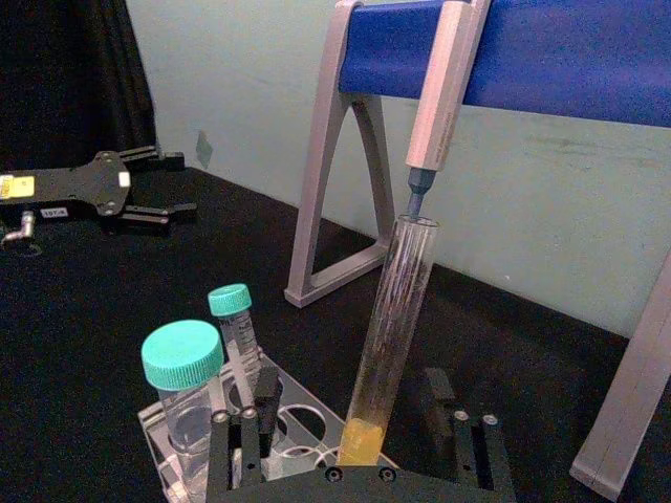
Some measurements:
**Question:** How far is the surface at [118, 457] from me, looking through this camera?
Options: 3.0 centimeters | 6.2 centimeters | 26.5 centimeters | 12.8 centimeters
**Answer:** 26.5 centimeters

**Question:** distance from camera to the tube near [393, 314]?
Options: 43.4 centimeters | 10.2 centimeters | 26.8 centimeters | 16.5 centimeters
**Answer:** 16.5 centimeters

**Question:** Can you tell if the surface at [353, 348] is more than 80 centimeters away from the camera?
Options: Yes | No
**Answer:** No

